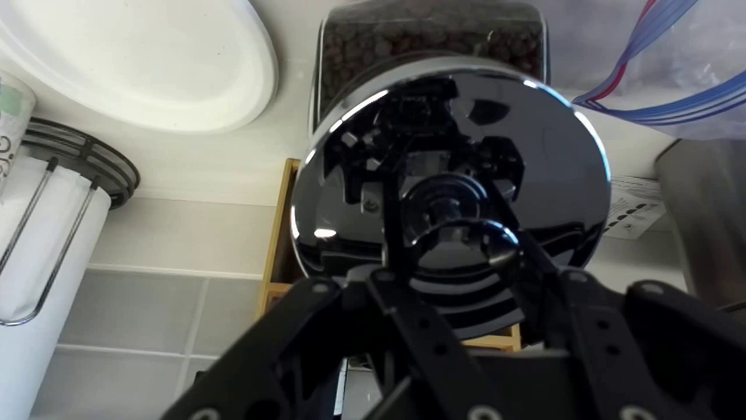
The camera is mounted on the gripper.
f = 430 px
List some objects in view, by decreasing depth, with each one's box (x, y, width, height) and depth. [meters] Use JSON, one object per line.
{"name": "wooden box", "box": [257, 159, 264, 192], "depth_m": 0.460}
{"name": "white paper towel roll", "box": [0, 156, 110, 264], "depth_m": 0.420}
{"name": "stainless steel container", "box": [656, 140, 90, 182], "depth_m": 0.375}
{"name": "white plate", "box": [0, 0, 277, 133], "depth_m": 0.374}
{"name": "clear plastic zip bag", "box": [526, 0, 220, 140], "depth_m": 0.321}
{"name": "clear container of beans", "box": [311, 0, 237, 130], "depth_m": 0.242}

